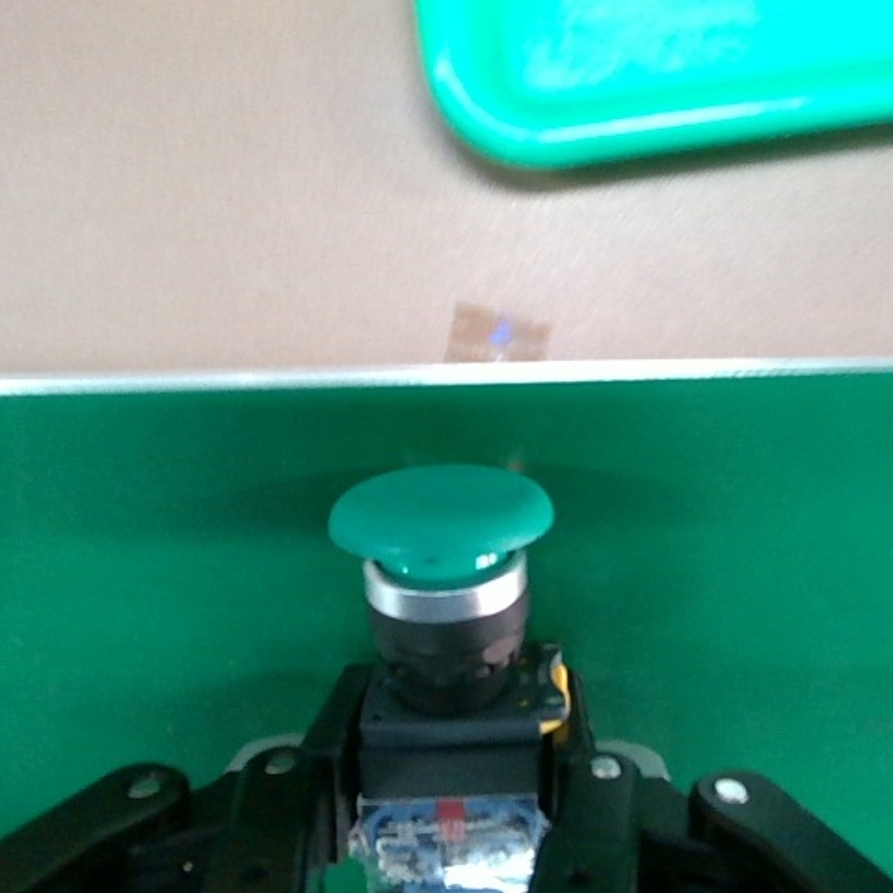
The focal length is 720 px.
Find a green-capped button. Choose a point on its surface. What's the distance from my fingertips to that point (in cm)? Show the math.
Where the fingertips would meet: pixel (465, 711), depth: about 16.4 cm
Green-capped button: pixel (439, 525), depth: about 12.5 cm
Forward = object depth - fingertip depth = 12.5 - 16.4 = -3.9 cm
Right of the fingertips: about -0.2 cm
Down from the fingertips: about -4.7 cm
Straight-line distance = sqrt(forward^2 + right^2 + down^2) = sqrt((-3.9)^2 + (-0.2)^2 + (-4.7)^2) = 6.1 cm
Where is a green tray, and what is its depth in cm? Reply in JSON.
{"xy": [547, 82], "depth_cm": 20.1}
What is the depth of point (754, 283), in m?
0.212
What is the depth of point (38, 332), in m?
0.216
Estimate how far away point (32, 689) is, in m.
0.159
